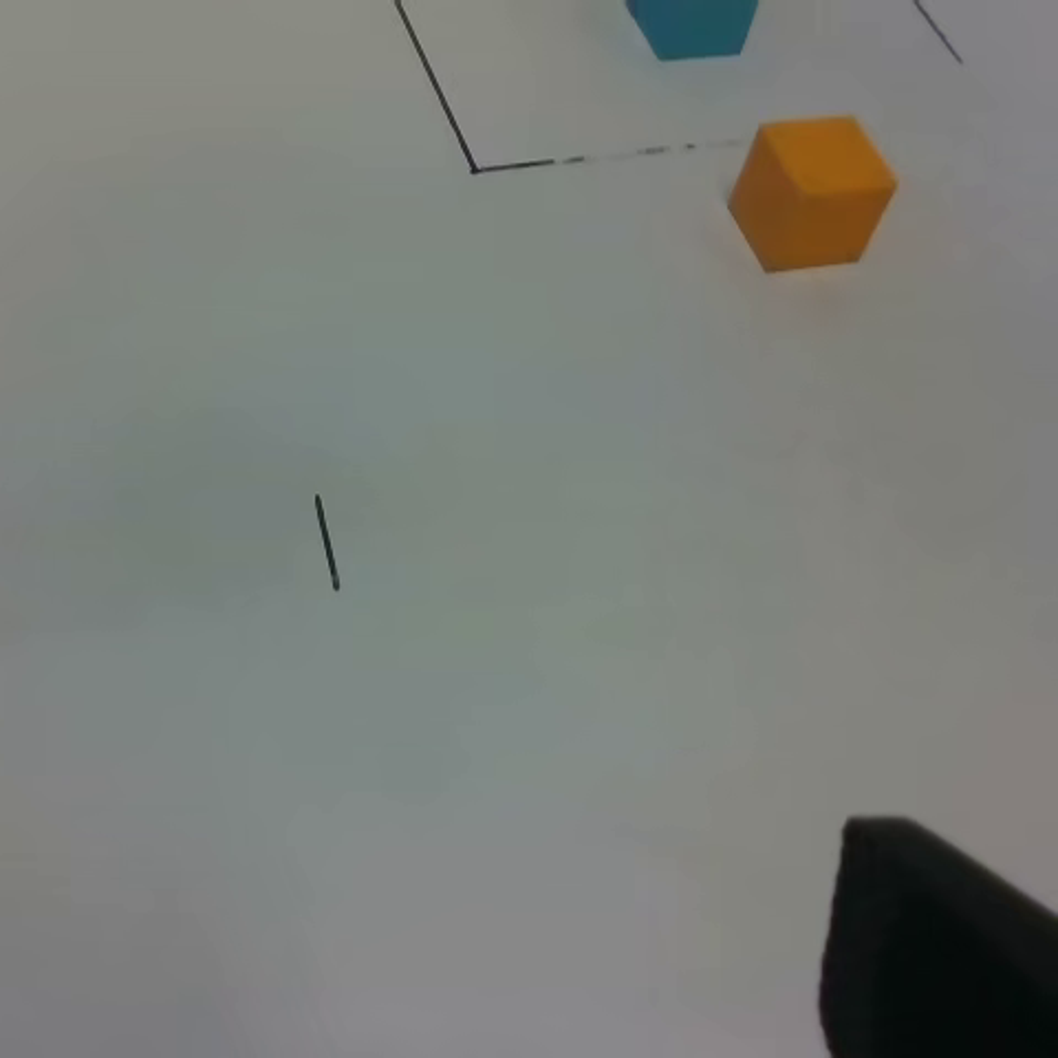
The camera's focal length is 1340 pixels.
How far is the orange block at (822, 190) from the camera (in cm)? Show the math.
True size ≈ 6.4 cm
Opposite edges: (729, 202), (896, 182)
Size in pixels = √((896 - 729)² + (202 - 182)²) = 168 px
Depth = focal length · true size / size in pixels = 1340 · 6.4 / 168 = 51.0 cm
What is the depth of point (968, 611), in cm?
43.5
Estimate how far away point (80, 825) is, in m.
0.375
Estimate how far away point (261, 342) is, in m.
0.483
